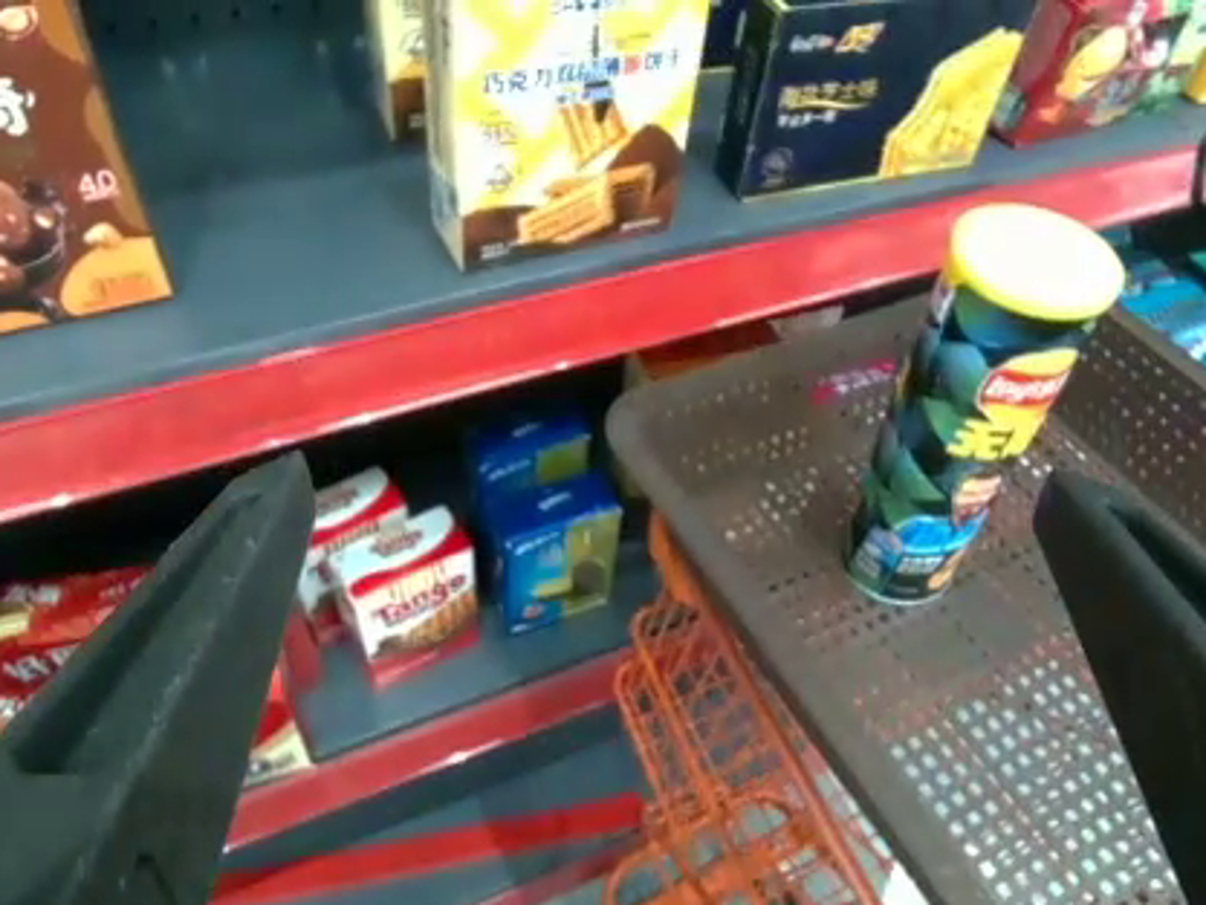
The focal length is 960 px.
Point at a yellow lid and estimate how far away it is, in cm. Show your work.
Position in the image: (1028, 258)
Edges: (952, 242), (1123, 285)
Size in pixels = √((1123 - 952)² + (285 - 242)²) = 176 px
True size ≈ 6.9 cm
Distance = focal length · true size / size in pixels = 960 · 6.9 / 176 = 37.6 cm
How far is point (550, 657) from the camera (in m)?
0.787
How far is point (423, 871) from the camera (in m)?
1.049
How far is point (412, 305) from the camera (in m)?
0.443
